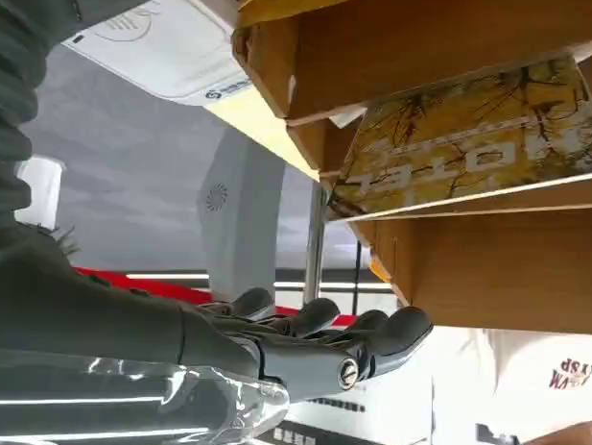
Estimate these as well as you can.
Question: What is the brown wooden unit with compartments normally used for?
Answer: It is used for holding or displaying things.

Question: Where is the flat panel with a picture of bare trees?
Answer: In the brown wooden unit

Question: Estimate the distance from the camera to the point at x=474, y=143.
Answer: 8.9 cm.

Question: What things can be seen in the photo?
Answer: A dark robot hand, clear shiny plastic, a brown wooden unit, a picture with large letters, a metal pole and a white object with a logo are in view.

